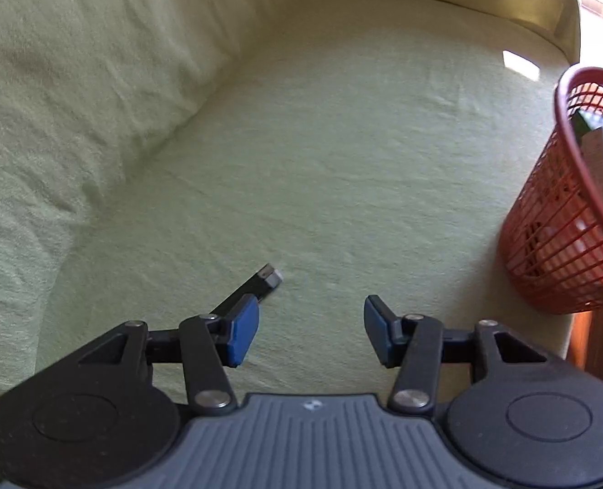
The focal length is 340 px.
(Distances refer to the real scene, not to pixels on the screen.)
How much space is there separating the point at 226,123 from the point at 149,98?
0.370 ft

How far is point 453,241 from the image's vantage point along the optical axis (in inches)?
12.57

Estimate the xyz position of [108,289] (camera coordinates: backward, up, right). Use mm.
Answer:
(-347, -55, -224)

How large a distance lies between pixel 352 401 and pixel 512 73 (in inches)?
23.10

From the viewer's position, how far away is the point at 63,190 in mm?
273

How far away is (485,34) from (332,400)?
2.252 ft

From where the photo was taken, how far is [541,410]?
49 millimetres

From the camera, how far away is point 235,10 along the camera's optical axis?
1.407 feet

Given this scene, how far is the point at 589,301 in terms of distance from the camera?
0.20m

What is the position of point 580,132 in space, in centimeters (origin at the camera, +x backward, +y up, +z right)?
(-20.4, 9.3, 23.7)

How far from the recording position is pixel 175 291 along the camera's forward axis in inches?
13.28

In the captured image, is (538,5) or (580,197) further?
(538,5)

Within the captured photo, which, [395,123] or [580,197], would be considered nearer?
[580,197]

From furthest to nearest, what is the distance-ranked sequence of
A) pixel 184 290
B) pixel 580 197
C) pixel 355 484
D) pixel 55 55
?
1. pixel 184 290
2. pixel 55 55
3. pixel 580 197
4. pixel 355 484

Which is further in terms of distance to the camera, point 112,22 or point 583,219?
point 112,22

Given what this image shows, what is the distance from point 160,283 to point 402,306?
24.8cm

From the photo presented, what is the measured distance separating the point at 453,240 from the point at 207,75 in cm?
38.8

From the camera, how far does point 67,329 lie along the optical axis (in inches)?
13.02

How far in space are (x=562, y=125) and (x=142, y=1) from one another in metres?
0.42

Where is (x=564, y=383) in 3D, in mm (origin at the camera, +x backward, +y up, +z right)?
(-54, -33, 58)

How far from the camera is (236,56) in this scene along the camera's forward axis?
1.530ft

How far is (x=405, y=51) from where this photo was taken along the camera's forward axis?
459 mm

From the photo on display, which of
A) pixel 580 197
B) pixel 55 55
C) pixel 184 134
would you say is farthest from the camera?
pixel 184 134
